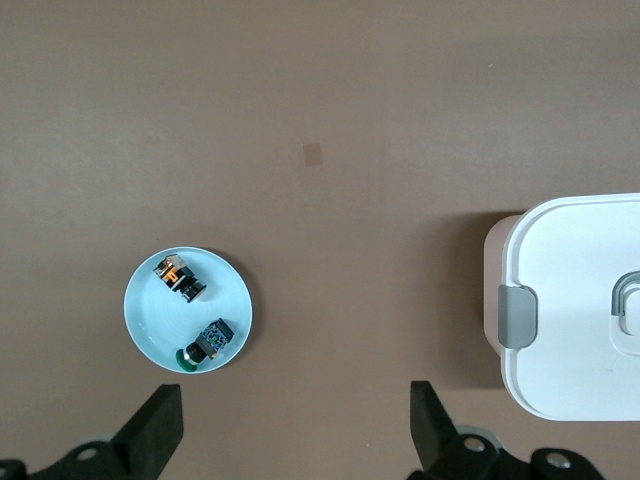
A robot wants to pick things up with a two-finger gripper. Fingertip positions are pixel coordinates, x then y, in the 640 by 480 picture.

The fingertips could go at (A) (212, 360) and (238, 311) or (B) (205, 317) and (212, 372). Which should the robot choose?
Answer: B

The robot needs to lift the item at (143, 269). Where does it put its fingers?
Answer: [[197, 305], [199, 263]]

